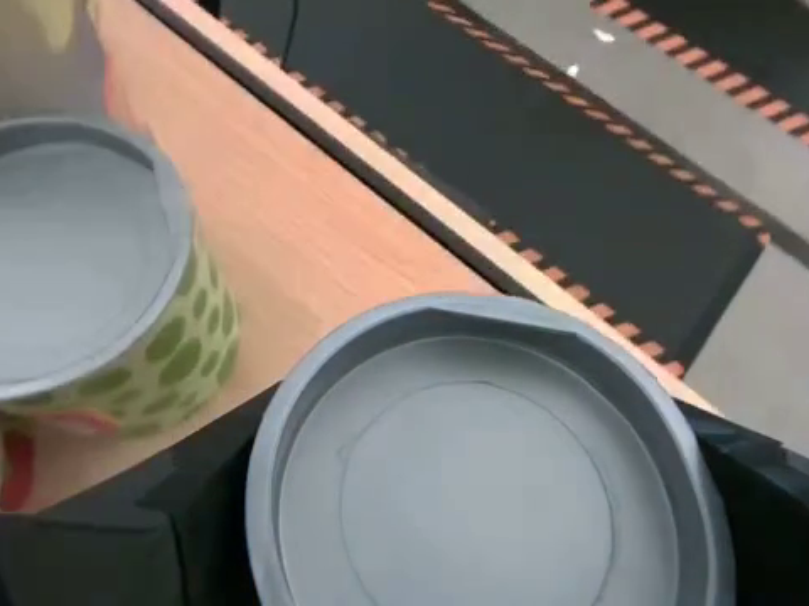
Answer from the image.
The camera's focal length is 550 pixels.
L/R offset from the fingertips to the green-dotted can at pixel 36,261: 8.6 cm left
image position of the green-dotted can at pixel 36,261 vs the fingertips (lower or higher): Higher
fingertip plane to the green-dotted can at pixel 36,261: 0.9 cm
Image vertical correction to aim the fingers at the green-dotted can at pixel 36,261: Up
